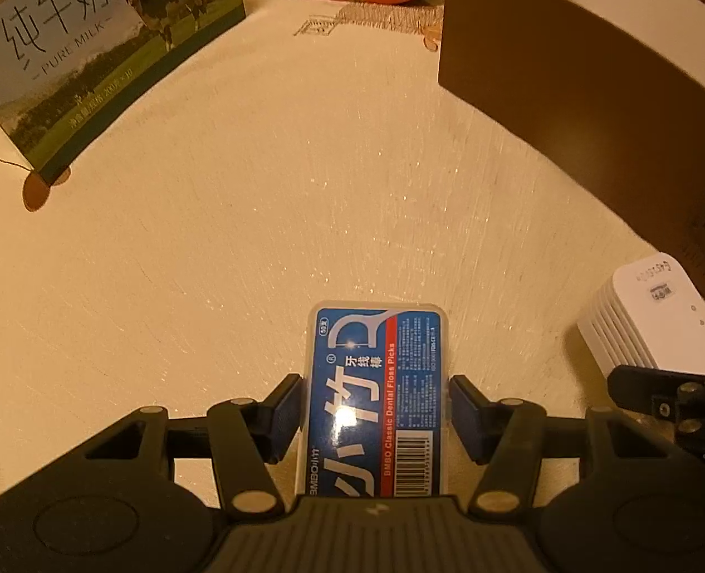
Q1. distance camera the pure milk carton at column 93, row 27
(Unit: centimetres) Answer in JSON.
A1. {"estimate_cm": 24.4}

Q2. Which one is more distant from the lens: the brown box wall at column 640, row 111 or the spot at column 355, row 375? Answer in JSON.
A2. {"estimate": "brown box wall at column 640, row 111"}

Q3. What distance is the spot at column 597, row 10 from the camera at in centimetres? Answer in JSON.
A3. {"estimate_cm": 32.6}

Q4. Tell me how far into the scene the spot at column 466, row 101 sits, measured from the camera. (Unit: centimetres) Answer in JSON.
A4. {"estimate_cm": 29.3}

Q5. Say the depth of the spot at column 358, row 60. (Unit: centimetres) Answer in JSON.
A5. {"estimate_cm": 32.5}

Q6. What's the z-distance of the spot at column 297, row 175 from the camera in centimetres? Answer in JSON.
A6. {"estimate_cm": 27.1}

